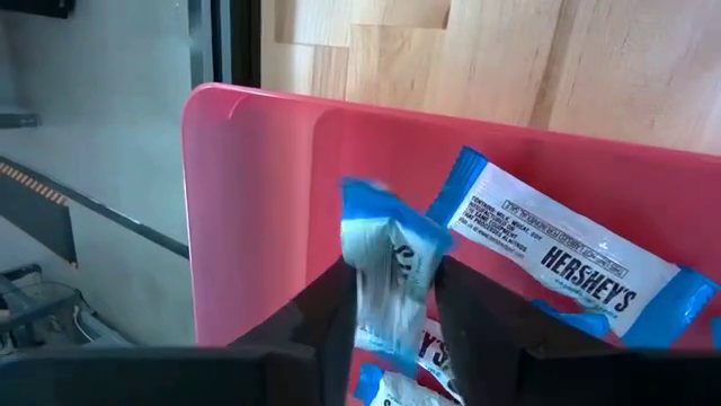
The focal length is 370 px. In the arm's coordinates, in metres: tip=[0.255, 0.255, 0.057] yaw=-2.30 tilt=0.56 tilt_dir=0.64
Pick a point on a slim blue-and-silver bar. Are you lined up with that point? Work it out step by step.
Slim blue-and-silver bar: pixel (388, 265)
Spot straight below the gripper: (397, 270)
Error right in the image ≈ 0.004 m
Error up in the image ≈ 0.008 m
Image right, in the arm's axes = (cos(yaw), sin(yaw)) = (cos(-2.30), sin(-2.30)) = (-0.666, -0.746)
Image up, in the arm's axes = (-sin(yaw), cos(yaw)) = (0.746, -0.666)
Move = error right × image right + error up × image up = 0.004 × (-0.666, -0.746) + 0.008 × (0.746, -0.666) = (0.003, -0.008) m
Target = tip + move = (0.255, 0.255) + (0.003, -0.008) = (0.258, 0.247) m
Distance to move = √(0.003² + (-0.008)²) = 0.009 m
Lined up (within 0.02 m)? 0.009 < 0.02, so yes
